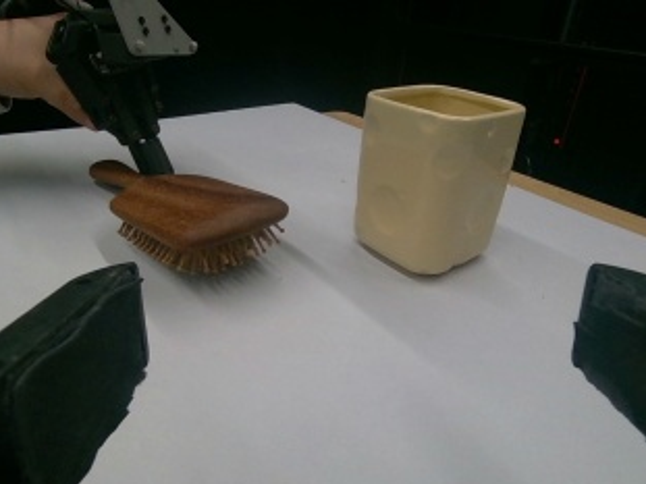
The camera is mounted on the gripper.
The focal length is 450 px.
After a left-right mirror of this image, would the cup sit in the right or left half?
Left
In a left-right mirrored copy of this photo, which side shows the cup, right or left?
Left
